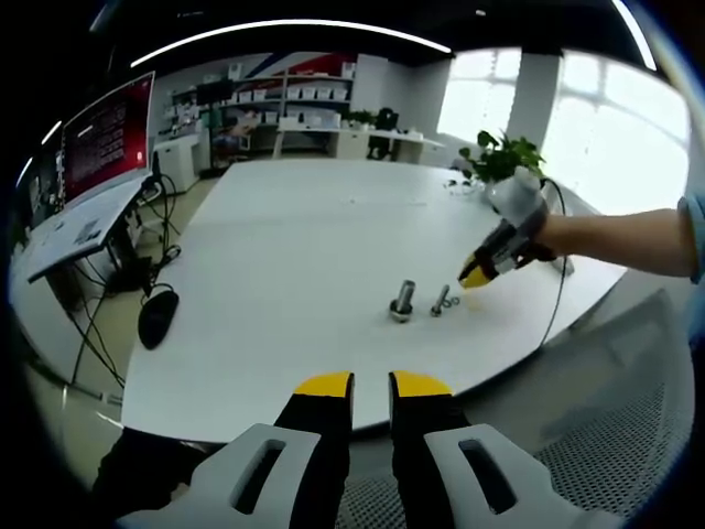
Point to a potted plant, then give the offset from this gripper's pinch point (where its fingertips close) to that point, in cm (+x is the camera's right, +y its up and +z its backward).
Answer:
[501, 154], offset (57.9, 53.5, -66.3)

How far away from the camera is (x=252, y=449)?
49 millimetres

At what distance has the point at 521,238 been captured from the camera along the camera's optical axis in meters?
0.275

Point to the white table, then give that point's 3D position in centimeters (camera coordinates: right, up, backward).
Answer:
(297, 254), at (-13.7, 3.0, -45.6)

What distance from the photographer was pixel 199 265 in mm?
385

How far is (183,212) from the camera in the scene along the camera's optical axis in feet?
6.497

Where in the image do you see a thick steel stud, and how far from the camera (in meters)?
[403,300], 0.336 meters

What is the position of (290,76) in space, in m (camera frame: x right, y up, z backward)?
(-1.572, 3.963, -3.409)

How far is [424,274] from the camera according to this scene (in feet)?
1.497

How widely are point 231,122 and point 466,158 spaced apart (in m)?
4.921

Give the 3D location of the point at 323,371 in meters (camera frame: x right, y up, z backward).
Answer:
(-0.055, -0.131, -0.273)

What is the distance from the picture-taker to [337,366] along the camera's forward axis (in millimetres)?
283

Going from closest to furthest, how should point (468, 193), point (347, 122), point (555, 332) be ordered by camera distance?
point (555, 332)
point (468, 193)
point (347, 122)

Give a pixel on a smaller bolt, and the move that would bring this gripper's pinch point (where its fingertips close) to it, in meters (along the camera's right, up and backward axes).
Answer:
(436, 310), offset (0.119, -0.018, -0.248)

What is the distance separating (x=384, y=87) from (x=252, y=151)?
3.192 metres

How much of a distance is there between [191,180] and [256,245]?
330.5 cm

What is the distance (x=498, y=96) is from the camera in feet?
7.774

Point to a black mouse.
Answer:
(158,314)

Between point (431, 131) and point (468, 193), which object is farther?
point (431, 131)

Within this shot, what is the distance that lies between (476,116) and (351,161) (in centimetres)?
322.8

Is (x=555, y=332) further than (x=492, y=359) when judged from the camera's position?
Yes

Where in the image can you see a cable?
(561, 288)

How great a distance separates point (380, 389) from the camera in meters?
0.263
